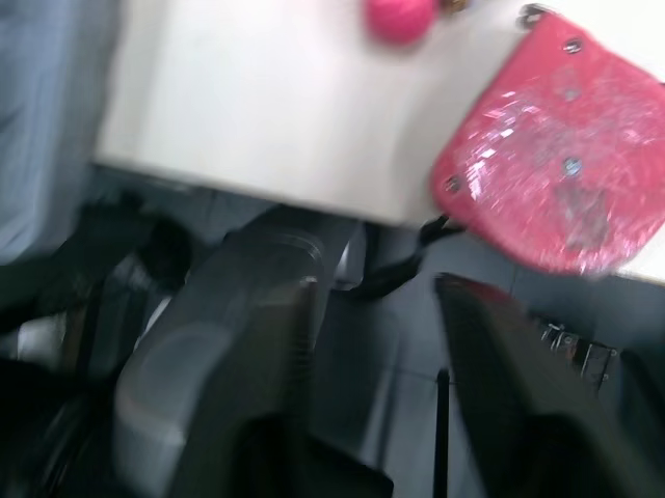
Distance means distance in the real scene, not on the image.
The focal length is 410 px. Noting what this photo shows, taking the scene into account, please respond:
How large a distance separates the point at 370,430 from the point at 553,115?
930 mm

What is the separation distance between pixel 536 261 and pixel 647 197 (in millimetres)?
34

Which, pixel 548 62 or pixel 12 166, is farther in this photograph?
pixel 12 166

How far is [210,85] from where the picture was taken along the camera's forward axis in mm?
146

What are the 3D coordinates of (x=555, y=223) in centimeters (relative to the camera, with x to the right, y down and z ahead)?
(6.4, -0.7, 11.9)

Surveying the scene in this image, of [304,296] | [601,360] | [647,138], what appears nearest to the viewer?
[304,296]

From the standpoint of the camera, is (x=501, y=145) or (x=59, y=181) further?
(x=59, y=181)

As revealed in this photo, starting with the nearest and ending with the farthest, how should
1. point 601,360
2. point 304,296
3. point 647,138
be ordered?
1. point 304,296
2. point 647,138
3. point 601,360

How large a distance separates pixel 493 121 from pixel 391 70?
3.8cm

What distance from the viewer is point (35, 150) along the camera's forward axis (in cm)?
14.4

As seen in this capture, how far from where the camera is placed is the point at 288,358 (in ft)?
0.220

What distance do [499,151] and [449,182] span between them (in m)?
0.017

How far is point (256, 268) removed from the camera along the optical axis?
0.907 ft

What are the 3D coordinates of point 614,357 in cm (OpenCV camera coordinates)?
(55.9, 21.9, 81.4)

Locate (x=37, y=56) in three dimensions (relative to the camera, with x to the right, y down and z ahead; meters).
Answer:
(-0.108, -0.069, 0.146)

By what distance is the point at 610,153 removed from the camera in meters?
0.114

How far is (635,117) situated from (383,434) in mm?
933

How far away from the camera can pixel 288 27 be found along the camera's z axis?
13.9 cm

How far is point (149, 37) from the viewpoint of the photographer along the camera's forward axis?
0.148 m

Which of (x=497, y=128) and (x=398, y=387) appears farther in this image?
(x=398, y=387)

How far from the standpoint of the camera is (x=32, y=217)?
0.443 ft

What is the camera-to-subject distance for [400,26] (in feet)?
0.408

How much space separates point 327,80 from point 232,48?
0.122 feet
